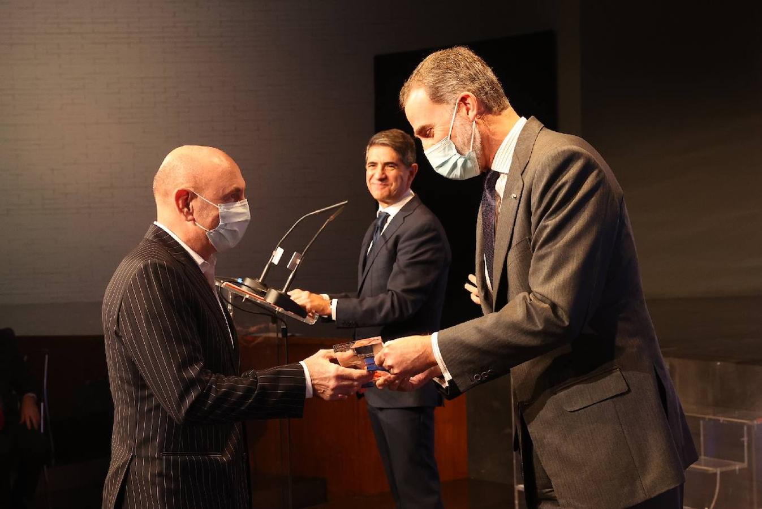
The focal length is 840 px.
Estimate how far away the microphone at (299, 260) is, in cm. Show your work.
Edges: (346, 200), (281, 307)
Actual span across the line of sight ≈ 42.7 cm
Span in the image = sqrt((346 - 281)^2 + (307 - 200)^2) = 125 px
Depth = focal length * actual span / span in the image = 840 * 42.7 / 125 = 286.9 cm
